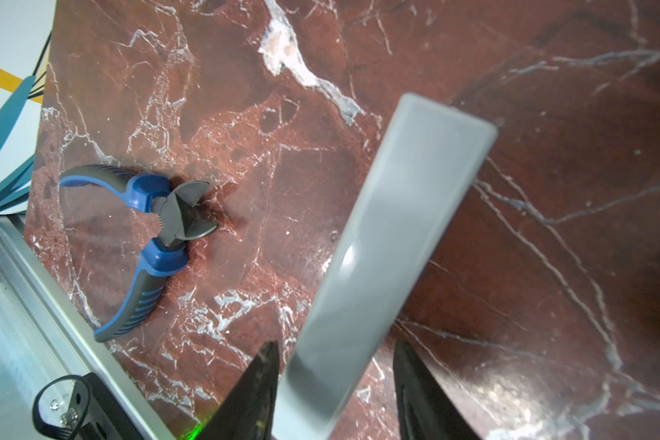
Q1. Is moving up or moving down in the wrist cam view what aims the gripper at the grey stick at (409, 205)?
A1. up

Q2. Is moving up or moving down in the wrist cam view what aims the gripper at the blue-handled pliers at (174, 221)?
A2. up

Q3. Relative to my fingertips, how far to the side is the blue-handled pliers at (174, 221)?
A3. 0.090 m left

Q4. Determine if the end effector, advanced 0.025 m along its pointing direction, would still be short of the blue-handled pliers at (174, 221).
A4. yes

